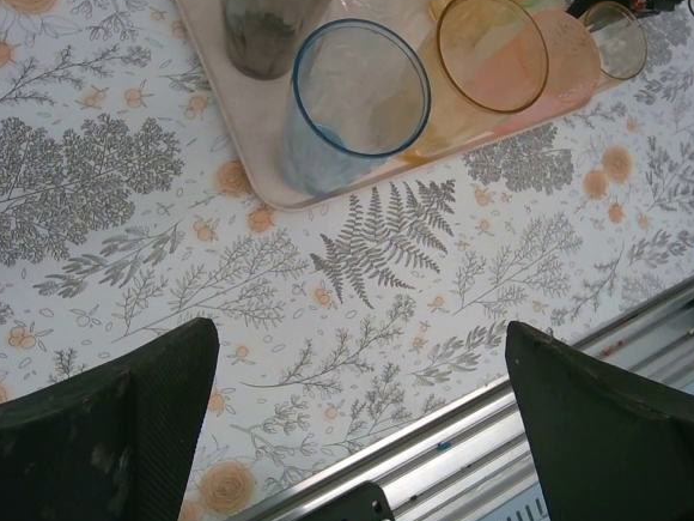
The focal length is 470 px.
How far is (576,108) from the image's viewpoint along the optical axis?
491 millimetres

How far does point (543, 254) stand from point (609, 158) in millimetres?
142

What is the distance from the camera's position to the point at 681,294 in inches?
20.06

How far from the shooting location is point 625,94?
518 millimetres

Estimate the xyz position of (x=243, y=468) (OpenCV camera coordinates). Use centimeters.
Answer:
(-8.0, 16.2, 36.1)

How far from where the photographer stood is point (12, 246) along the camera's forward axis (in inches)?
13.18

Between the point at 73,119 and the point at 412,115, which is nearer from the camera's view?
the point at 412,115

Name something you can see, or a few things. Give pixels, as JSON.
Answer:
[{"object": "blue glass", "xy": [354, 102]}, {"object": "orange glass", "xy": [492, 54]}]

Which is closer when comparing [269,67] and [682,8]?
[269,67]

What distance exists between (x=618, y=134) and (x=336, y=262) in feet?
1.161

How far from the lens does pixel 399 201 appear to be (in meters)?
0.424

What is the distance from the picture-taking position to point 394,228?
0.420 meters

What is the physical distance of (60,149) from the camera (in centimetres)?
35.1

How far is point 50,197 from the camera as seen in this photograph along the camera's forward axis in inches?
13.58

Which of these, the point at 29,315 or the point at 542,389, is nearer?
the point at 542,389

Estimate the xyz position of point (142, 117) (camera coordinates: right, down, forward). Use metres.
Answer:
(-0.159, -0.111, 0.369)

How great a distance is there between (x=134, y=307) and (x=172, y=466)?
0.266 meters

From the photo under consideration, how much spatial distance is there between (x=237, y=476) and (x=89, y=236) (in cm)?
21.3
